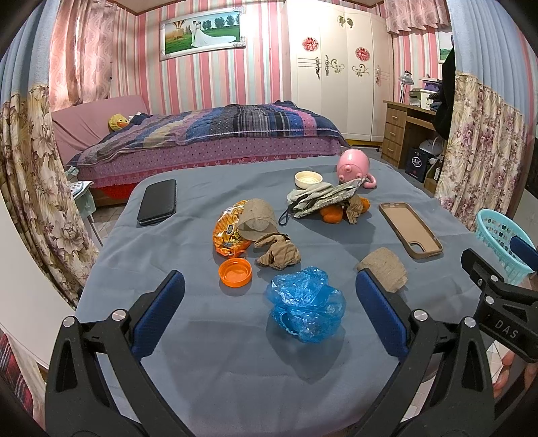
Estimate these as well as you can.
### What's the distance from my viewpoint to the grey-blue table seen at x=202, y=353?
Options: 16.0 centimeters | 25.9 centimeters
16.0 centimeters

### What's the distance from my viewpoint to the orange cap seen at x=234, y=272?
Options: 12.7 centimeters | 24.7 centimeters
24.7 centimeters

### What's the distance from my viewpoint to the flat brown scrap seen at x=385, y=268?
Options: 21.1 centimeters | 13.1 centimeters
21.1 centimeters

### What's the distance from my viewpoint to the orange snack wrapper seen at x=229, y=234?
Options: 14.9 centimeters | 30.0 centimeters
30.0 centimeters

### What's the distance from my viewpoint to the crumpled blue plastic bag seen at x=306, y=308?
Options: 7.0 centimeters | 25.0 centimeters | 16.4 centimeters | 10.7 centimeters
16.4 centimeters

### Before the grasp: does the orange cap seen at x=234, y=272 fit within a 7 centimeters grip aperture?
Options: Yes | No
Yes

